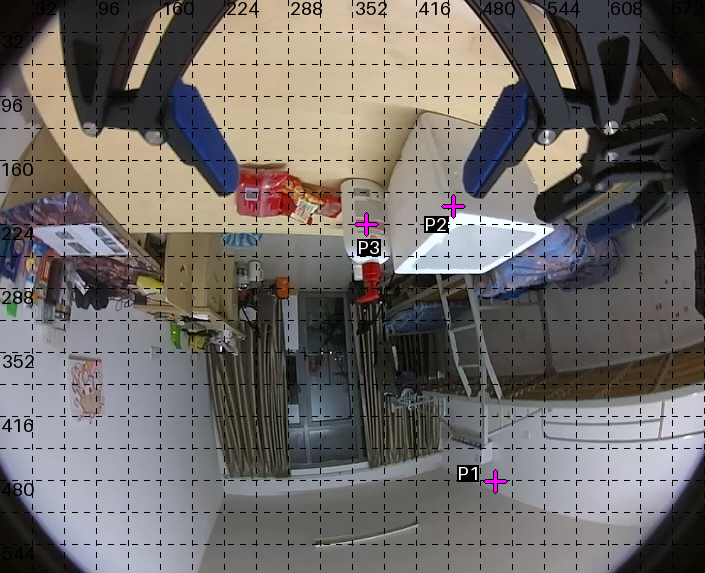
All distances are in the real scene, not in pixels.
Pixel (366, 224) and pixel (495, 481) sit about 3.88 m from each other.
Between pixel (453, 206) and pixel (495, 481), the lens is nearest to pixel (453, 206).
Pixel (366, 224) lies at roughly 0.40 m from the camera.
